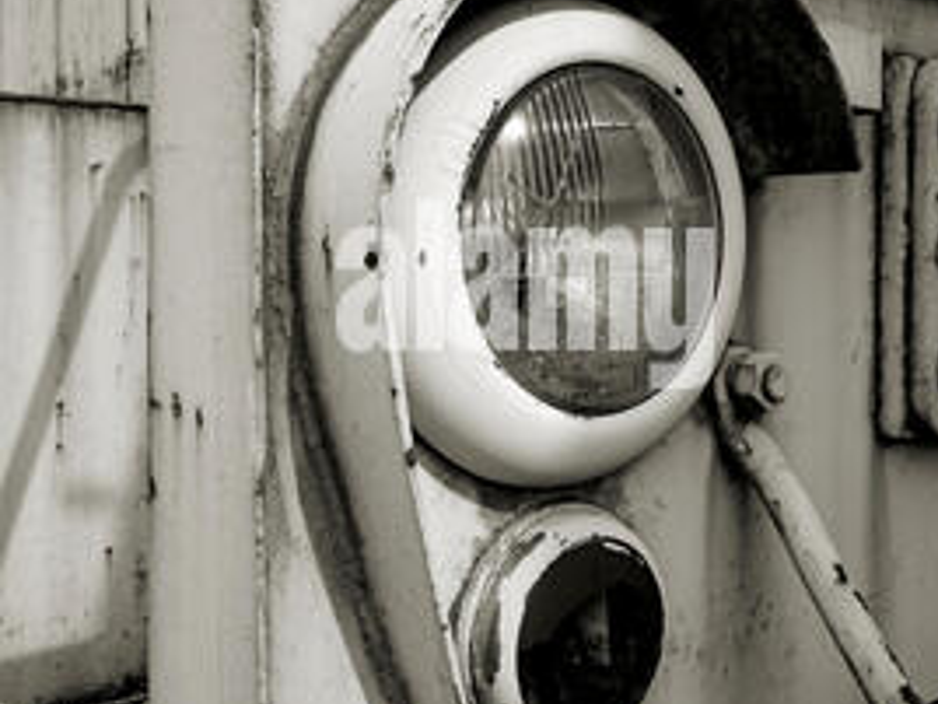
The image puts the headlight lens at a depth of 26.8 inches.
From the camera, the spot at (922, 36) is more distant than the spot at (663, 295) by 9.2 inches.
From where the picture was taken, the locomotive headlight @ (561, 243) is about 26.3 inches away.
The camera is separated from the spot at (362, 285) by 24.4 inches.
The depth of the spot at (225, 485) is 25.2 inches.
